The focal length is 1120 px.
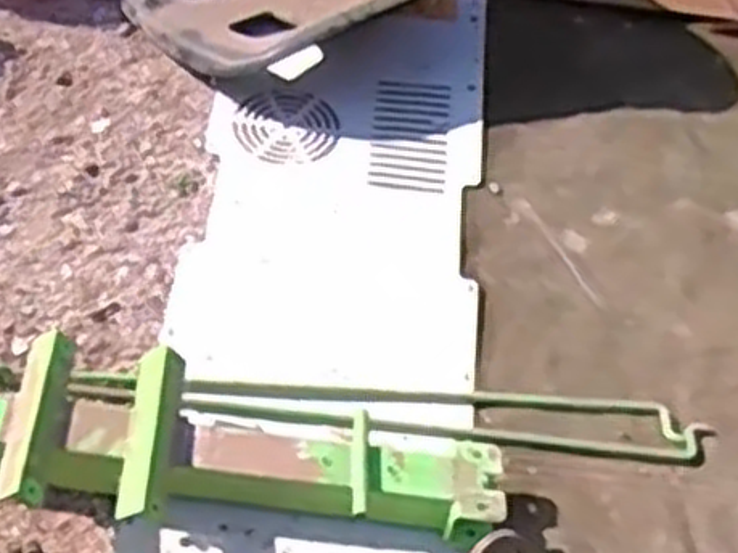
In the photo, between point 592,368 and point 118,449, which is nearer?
point 118,449

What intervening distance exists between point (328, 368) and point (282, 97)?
1.127 feet

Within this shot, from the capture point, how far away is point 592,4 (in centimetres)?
138.6

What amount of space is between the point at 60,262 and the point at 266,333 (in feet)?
0.71

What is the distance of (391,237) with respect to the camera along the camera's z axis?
115.3 centimetres

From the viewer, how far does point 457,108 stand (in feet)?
4.10

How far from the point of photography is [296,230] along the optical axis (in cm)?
113.8

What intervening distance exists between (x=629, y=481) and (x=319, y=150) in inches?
18.05

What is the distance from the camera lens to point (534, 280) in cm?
114.2

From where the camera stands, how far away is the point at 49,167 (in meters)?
1.14

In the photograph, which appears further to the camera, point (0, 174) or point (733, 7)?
point (733, 7)

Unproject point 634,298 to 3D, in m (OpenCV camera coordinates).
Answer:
(0.252, 0.022, 1.153)

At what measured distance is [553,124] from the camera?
1263 mm

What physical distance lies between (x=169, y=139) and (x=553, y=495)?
532 millimetres

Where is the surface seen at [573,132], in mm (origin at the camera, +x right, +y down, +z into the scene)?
(213, -154, 1264)

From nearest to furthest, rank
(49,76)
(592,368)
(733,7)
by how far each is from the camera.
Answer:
(592,368), (49,76), (733,7)

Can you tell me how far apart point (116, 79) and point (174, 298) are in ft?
0.96

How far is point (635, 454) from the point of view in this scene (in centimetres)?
105.4

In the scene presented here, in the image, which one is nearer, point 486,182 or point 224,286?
point 224,286

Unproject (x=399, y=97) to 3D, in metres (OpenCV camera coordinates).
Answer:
(0.030, -0.198, 1.269)

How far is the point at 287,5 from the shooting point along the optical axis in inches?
51.99

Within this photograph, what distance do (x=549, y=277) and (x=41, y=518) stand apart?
544 millimetres

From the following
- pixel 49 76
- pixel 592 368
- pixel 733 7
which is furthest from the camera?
pixel 733 7
